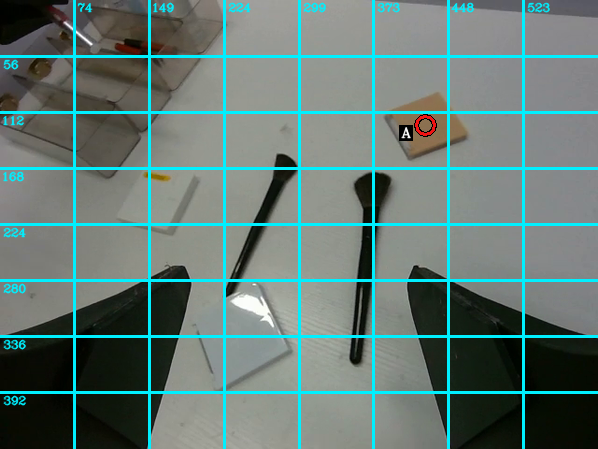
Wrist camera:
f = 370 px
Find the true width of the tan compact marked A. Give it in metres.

Approx. 0.069 meters.

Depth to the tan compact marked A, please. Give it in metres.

Approx. 0.403 meters.

